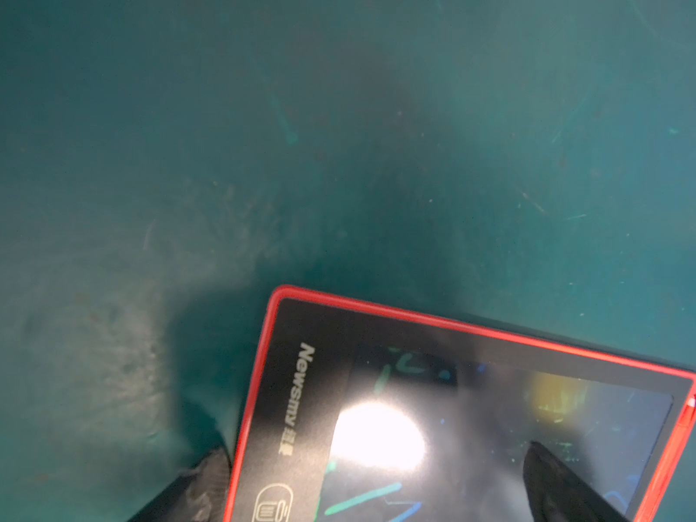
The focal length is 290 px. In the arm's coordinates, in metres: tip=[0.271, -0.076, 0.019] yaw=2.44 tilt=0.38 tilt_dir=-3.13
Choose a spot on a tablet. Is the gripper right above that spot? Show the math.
Tablet: at (401, 406)
Spot straight below the gripper: (371, 429)
Offset right in the image ≈ 0.010 m
Offset up in the image ≈ 0.006 m
Image right, in the arm's axes = (cos(yaw), sin(yaw)) = (cos(2.44), sin(2.44)) = (-0.764, 0.645)
Image up, in the arm's axes = (-sin(yaw), cos(yaw)) = (-0.645, -0.764)
Move = offset right × image right + offset up × image up = 0.010 × (-0.764, 0.645) + 0.006 × (-0.645, -0.764) = (-0.012, 0.002) m
Target = tip + move = (0.271, -0.076) + (-0.012, 0.002) = (0.259, -0.074) m
Distance to move = √((-0.012)² + 0.002²) = 0.012 m
Lined up (within 0.02 m)? 0.012 < 0.02, so yes
